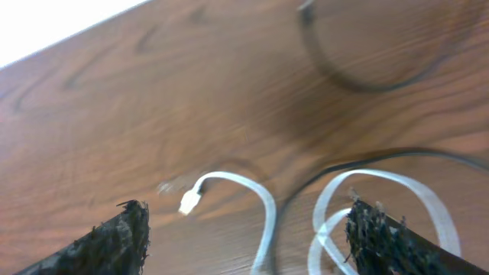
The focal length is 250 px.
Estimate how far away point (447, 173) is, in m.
0.21
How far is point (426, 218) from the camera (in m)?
0.21
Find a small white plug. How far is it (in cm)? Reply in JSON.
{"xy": [191, 198], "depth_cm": 27.5}
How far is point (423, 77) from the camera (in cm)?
24.4
